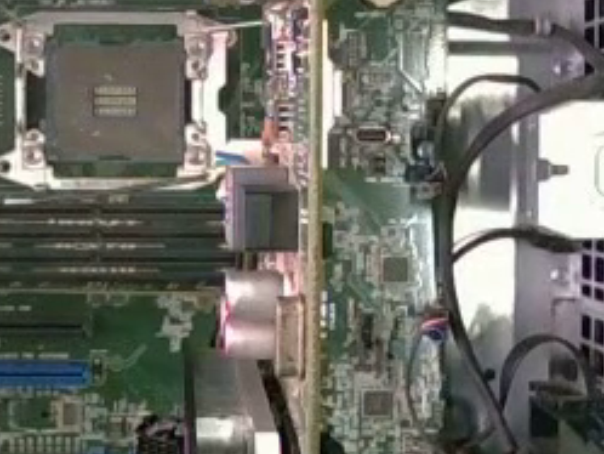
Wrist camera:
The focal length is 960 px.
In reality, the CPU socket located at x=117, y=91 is 8.6 centimeters wide.
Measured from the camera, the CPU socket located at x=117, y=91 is 40.8 centimeters away.
